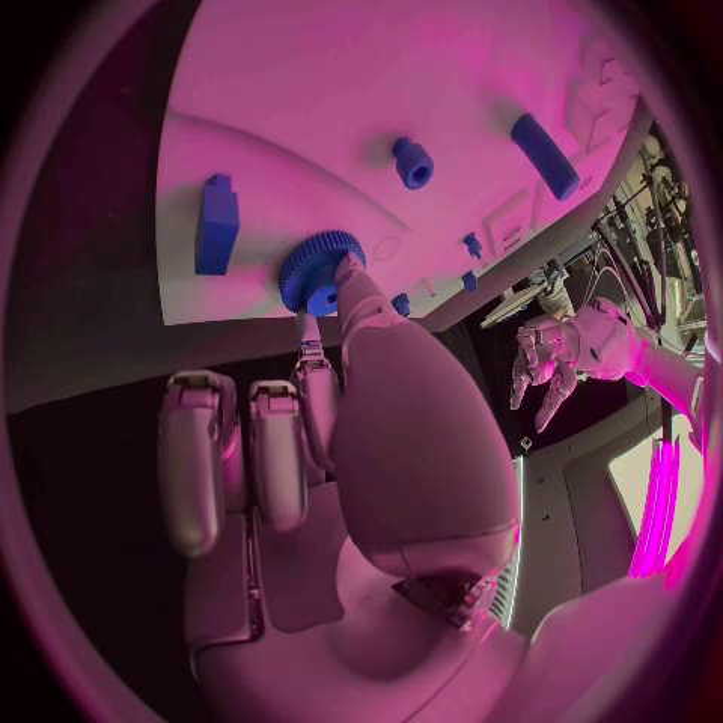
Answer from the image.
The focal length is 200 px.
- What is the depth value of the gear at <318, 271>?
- The gear at <318, 271> has a depth from the camera of 115 mm.
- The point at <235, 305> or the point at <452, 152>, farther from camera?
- Of the two, the point at <235, 305> and the point at <452, 152>, the farther is the point at <235, 305>.
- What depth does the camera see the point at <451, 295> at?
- The depth of the point at <451, 295> is 334 mm.
